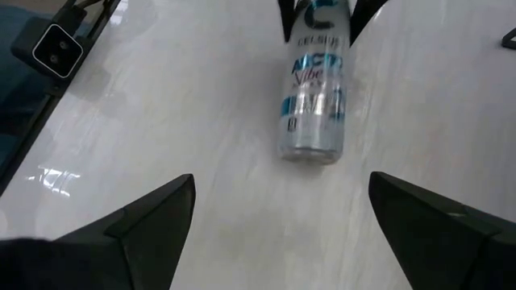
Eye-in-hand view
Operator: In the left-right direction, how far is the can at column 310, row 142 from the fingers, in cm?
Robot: 3.3 cm to the right
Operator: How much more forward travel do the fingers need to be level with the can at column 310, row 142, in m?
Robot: 0.094 m
